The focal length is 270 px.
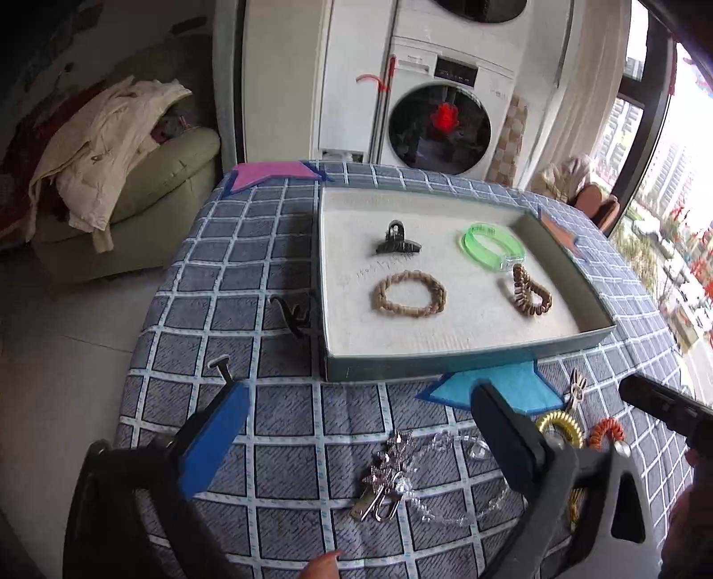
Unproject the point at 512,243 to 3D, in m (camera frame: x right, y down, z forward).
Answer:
(0.194, -0.077, 0.305)

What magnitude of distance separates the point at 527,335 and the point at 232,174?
0.450 m

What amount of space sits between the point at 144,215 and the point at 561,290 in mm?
1032

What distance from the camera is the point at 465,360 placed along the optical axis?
17.6cm

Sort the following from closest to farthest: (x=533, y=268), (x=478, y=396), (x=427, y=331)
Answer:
(x=478, y=396)
(x=427, y=331)
(x=533, y=268)

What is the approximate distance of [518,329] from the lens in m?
0.225

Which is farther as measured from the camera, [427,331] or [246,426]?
[427,331]

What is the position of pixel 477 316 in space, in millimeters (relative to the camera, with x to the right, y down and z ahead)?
(104, 11, 228)

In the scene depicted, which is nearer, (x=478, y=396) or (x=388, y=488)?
(x=478, y=396)

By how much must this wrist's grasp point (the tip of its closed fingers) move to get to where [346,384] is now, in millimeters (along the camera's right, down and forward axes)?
(-8, 19, 50)

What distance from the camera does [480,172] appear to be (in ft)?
3.984

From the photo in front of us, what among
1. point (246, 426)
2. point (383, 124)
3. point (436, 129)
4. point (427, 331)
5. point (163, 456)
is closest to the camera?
point (163, 456)

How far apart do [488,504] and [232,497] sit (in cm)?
16.1

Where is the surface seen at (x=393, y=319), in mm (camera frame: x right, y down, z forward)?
(27, 11, 216)

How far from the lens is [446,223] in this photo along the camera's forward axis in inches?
12.78

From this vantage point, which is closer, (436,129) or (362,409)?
(362,409)

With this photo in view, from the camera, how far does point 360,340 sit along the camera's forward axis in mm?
202

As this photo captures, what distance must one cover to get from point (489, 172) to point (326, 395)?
1.523m

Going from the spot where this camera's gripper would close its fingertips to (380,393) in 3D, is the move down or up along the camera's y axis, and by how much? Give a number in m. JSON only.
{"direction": "down", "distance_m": 0.025}

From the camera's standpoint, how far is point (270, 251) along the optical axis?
26.0 cm

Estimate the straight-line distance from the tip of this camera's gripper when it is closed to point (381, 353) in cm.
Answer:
6.7

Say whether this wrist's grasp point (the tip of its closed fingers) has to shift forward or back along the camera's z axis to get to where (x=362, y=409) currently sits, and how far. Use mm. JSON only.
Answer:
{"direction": "forward", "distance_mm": 39}

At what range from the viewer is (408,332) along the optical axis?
21.0cm

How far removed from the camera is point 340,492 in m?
0.133

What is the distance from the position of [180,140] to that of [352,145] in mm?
799

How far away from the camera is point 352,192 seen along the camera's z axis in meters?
0.294

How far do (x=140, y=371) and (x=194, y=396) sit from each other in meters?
0.056
